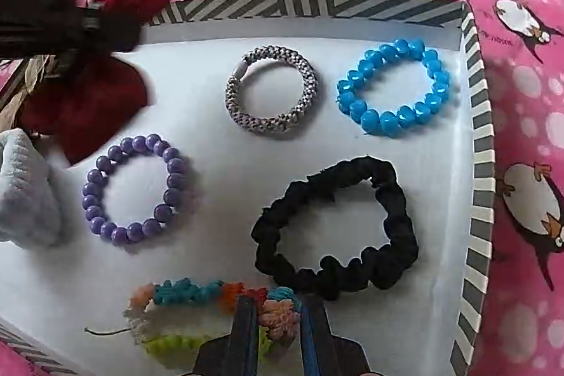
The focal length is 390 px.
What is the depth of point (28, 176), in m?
0.186
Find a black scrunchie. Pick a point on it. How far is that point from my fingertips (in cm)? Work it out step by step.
Where the fingertips would meet: pixel (274, 316), depth ≈ 12.9 cm
Black scrunchie: pixel (378, 267), depth ≈ 14.4 cm
Ahead = object depth - fingertip depth = 14.4 - 12.9 = 1.5 cm
Right of the fingertips ≈ 4.0 cm
Down from the fingertips ≈ -1.4 cm
Distance = sqrt(ahead^2 + right^2 + down^2) = sqrt(1.5^2 + 4.0^2 + (-1.4)^2) = 4.5 cm
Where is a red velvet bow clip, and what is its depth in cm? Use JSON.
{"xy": [82, 106], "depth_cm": 14.7}
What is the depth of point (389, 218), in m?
0.154
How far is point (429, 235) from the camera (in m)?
0.158
